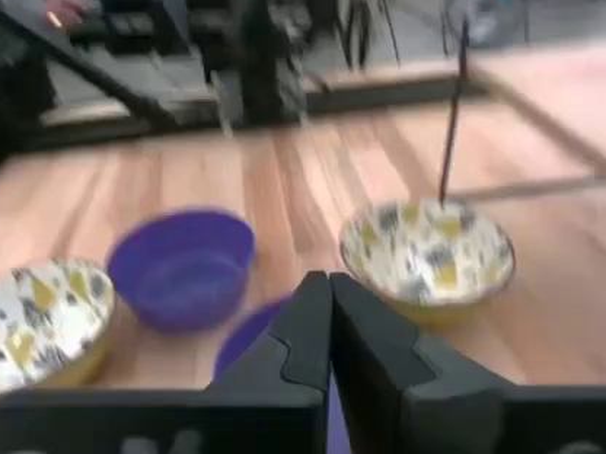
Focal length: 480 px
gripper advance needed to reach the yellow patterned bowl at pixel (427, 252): 25.7 cm.
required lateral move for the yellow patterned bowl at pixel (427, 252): Right.
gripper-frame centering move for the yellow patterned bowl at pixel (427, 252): Right: 10.9 cm, down: 11.6 cm.
